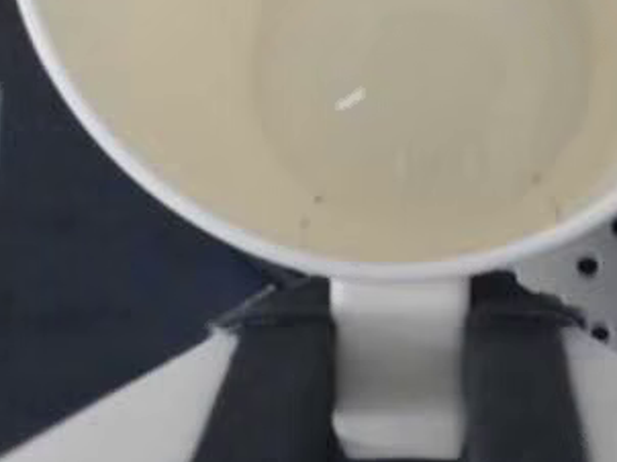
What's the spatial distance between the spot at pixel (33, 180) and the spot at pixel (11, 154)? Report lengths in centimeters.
0.7 cm
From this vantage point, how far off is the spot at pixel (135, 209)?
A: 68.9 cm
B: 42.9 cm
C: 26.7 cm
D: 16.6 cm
C
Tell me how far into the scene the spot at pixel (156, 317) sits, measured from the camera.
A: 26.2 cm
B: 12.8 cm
A
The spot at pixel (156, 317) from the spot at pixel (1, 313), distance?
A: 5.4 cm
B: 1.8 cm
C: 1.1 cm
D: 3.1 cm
D
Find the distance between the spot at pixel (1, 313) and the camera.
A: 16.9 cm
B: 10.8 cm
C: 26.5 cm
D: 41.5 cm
C
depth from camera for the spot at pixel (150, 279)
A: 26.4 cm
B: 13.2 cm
A
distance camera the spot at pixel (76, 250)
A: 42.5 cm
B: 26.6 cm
B
